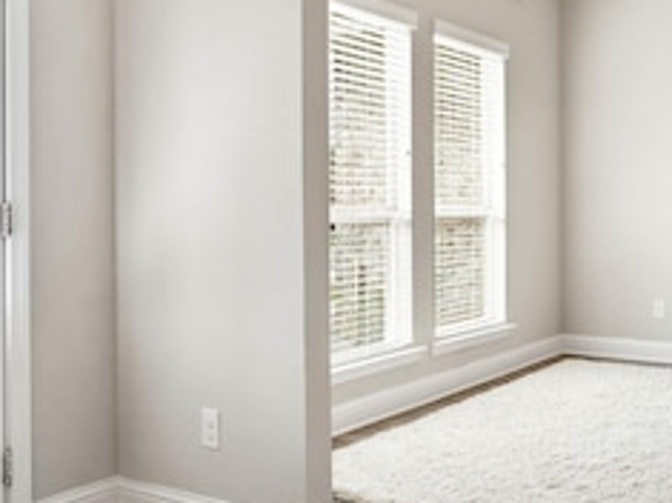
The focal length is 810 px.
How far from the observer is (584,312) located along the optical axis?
5.78m

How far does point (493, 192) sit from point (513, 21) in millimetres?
1164

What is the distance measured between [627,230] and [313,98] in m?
3.67

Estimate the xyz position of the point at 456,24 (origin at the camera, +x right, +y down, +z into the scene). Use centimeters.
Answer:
(74, -136, 470)

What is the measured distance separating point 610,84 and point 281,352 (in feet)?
12.9

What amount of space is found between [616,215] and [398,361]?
2.26 metres

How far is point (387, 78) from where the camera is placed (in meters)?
4.36

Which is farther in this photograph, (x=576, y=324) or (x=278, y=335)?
(x=576, y=324)

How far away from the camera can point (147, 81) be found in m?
3.01

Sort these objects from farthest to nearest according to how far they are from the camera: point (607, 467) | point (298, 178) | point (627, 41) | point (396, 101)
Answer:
point (627, 41), point (396, 101), point (607, 467), point (298, 178)

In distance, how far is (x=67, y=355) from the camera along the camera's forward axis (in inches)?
119

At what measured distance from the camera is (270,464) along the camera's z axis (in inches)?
107

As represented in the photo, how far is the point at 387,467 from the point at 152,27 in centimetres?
197

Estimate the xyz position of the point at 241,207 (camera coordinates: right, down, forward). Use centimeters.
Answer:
(-28, -15, 276)

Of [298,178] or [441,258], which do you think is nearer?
[298,178]

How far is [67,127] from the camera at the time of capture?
9.84 feet

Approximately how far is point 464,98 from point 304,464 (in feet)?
9.79

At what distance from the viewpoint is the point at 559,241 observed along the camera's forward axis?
586 centimetres

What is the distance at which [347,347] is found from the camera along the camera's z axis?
167 inches

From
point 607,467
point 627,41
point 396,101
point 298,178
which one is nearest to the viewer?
point 298,178

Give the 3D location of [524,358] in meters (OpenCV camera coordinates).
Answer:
(1.32, 0.74, 5.43)

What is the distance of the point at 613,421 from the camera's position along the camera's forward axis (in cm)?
394

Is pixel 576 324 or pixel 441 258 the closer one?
pixel 441 258
